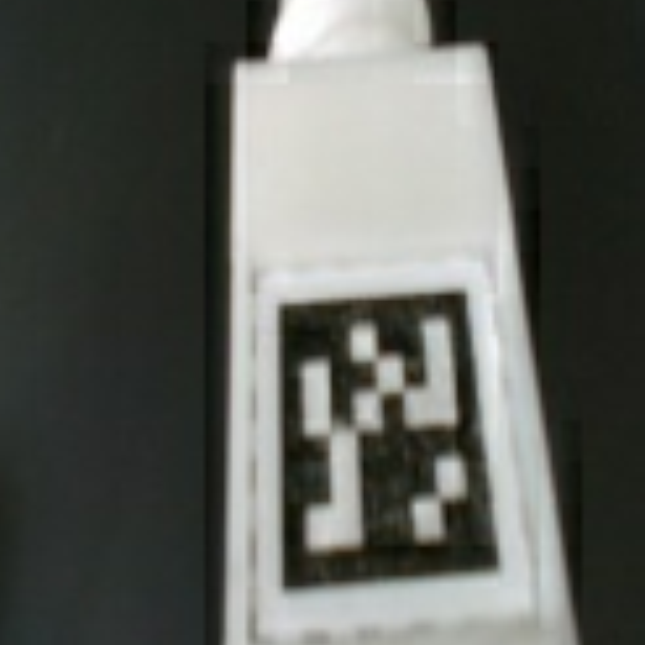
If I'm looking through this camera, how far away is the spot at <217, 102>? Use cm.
18.9
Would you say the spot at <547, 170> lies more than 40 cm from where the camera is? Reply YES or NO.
NO
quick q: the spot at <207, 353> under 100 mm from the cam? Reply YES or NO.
NO
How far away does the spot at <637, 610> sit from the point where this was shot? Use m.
0.159
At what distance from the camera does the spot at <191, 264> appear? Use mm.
181
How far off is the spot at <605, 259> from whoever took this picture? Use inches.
6.9
